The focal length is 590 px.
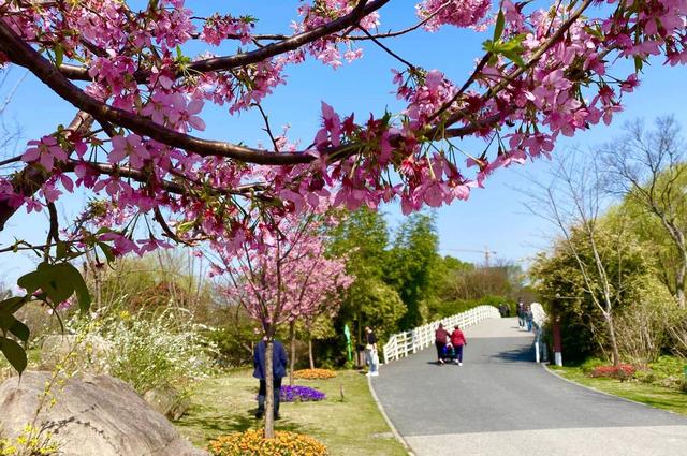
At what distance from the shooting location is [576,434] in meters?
9.56

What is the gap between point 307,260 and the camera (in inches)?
720

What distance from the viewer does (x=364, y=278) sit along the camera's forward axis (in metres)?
22.9

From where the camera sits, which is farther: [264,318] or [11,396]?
[264,318]

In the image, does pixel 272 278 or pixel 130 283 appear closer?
pixel 272 278

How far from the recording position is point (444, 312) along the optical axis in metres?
44.1

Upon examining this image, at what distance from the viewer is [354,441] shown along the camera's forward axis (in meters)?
9.09

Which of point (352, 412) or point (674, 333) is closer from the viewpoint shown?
point (352, 412)

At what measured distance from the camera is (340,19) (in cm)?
262

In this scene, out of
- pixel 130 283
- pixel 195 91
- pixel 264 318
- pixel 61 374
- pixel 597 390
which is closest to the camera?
pixel 195 91

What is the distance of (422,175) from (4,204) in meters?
1.59

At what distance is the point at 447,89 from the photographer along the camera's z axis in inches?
81.0

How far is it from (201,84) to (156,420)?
440cm

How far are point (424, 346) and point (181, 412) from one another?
1880cm

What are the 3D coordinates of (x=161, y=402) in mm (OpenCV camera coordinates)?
(-3018, 2902, 9719)

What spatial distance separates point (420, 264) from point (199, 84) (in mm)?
22419

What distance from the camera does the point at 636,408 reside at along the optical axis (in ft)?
39.0

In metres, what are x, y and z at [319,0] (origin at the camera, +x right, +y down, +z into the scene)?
(-0.18, -1.67, 4.29)

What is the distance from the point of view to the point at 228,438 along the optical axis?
8094mm

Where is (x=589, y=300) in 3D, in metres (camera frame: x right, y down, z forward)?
(8.47, 2.51, 20.14)

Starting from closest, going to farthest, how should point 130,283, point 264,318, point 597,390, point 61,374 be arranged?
point 61,374
point 264,318
point 597,390
point 130,283

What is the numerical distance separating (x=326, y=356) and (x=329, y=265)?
5295 mm

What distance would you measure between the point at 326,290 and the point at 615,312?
32.5 feet
